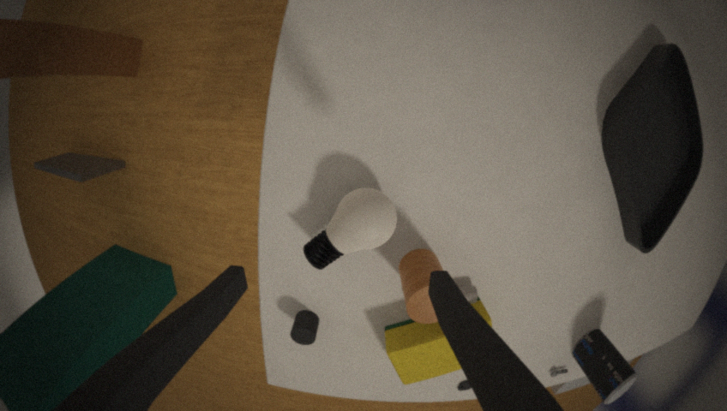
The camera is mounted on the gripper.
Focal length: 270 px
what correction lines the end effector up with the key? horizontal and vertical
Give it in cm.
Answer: Right 15.8 centimetres, down 26.5 centimetres.
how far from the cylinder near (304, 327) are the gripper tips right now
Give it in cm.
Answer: 14.7 centimetres.
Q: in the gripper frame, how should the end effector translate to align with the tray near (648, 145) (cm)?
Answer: Right 37.5 centimetres, up 9.1 centimetres.
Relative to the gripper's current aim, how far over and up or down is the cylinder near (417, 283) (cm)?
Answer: Right 5.3 centimetres, down 3.8 centimetres.
